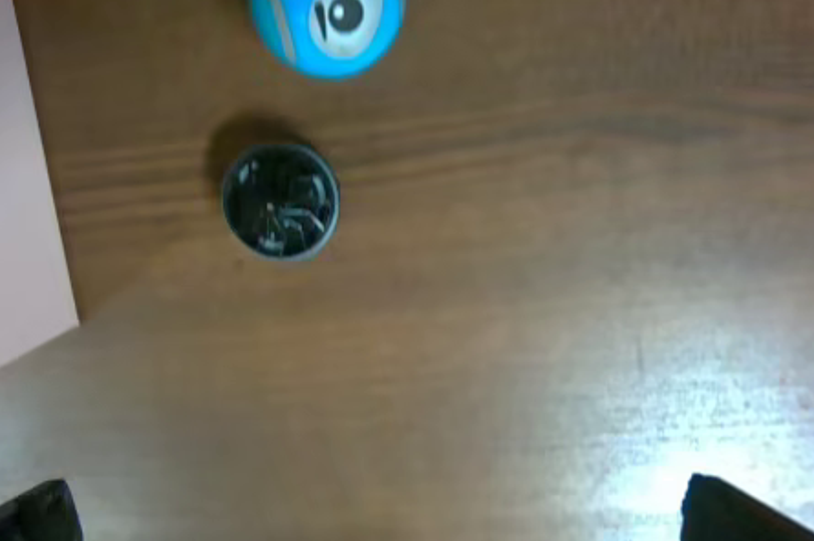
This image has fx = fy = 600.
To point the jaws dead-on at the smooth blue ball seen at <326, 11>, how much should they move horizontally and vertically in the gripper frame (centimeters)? left by 1.4cm; up by 7.6cm
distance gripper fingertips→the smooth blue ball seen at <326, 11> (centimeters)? about 17.5cm
